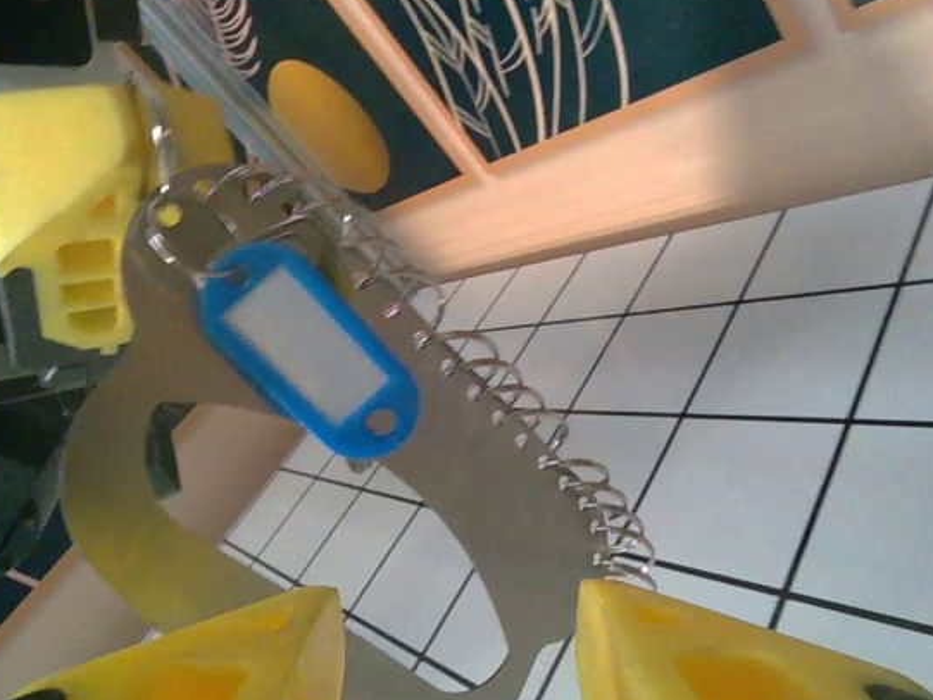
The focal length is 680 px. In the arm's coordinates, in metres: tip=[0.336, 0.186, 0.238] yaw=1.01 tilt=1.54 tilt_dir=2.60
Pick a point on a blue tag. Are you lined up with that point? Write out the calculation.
Blue tag: pixel (306, 352)
Where the gripper would land, going straight down: below the image
Gap right in the image ≈ -0.011 m
Gap up in the image ≈ 0.046 m
Image right, in the arm's axes = (cos(yaw), sin(yaw)) = (cos(1.01), sin(1.01)) = (0.532, 0.847)
Image up, in the arm's axes = (-sin(yaw), cos(yaw)) = (-0.847, 0.532)
Move = gap right × image right + gap up × image up = -0.011 × (0.532, 0.847) + 0.046 × (-0.847, 0.532) = (-0.045, 0.015) m
Target = tip + move = (0.336, 0.186) + (-0.045, 0.015) = (0.291, 0.201) m
Distance to move = √((-0.045)² + 0.015²) = 0.047 m
Lined up (within 0.02 m)? 0.047 ≥ 0.02, so no
